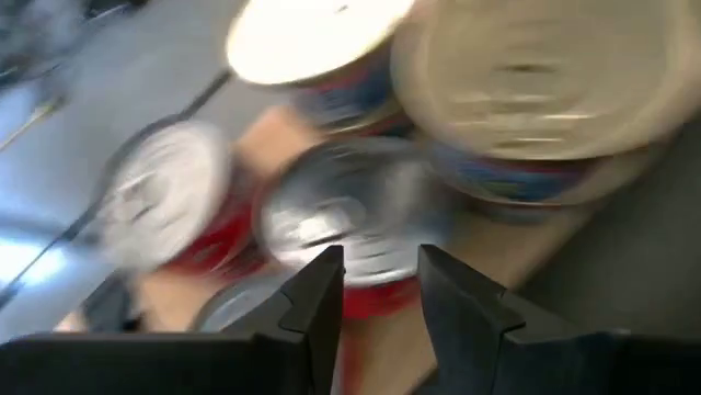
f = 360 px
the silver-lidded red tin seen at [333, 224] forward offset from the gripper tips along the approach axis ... 6 cm
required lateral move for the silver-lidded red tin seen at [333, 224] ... left
